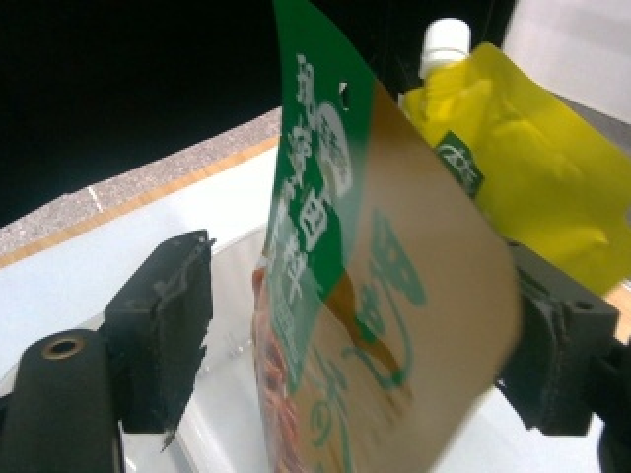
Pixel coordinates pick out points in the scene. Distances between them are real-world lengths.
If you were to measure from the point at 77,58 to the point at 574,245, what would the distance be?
1.14 m

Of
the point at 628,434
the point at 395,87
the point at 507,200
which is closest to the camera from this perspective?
the point at 628,434

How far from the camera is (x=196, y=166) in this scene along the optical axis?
1463 mm

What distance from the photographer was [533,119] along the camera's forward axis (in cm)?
14.0

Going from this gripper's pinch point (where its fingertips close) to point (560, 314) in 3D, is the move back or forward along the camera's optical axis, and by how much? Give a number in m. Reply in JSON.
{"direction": "back", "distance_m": 0.040}

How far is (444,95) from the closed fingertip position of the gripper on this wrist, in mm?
111

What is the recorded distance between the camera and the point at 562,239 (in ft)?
0.42

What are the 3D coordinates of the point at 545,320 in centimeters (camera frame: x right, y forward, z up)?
(3.8, 7.2, -1.4)

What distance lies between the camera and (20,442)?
4.6cm

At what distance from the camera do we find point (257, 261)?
0.887ft

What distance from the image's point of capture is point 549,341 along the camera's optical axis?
2.86 inches

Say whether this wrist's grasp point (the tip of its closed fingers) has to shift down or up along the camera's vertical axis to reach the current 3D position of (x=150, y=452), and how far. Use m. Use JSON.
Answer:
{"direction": "down", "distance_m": 0.128}

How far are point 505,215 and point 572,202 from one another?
2.7cm

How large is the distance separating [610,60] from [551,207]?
1.64 m

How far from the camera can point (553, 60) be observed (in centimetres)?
154.6

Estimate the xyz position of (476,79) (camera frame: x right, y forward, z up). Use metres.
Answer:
(0.064, 0.173, 0.063)

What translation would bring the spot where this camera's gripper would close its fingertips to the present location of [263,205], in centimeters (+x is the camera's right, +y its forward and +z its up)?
(-5.5, 29.6, 3.5)

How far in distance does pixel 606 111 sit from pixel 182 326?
1802mm

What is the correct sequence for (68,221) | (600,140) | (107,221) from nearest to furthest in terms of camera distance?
(600,140) < (107,221) < (68,221)

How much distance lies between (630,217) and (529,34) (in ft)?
5.78

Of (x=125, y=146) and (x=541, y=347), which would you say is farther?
(x=125, y=146)

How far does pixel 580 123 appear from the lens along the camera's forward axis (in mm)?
123

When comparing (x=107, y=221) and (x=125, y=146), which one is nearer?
(x=107, y=221)

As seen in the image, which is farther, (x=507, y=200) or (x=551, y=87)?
(x=551, y=87)

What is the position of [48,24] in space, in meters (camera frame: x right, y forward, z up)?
(-0.583, 0.904, 0.462)

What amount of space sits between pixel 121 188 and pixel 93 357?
147.8 centimetres

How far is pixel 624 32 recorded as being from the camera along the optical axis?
52.50 inches
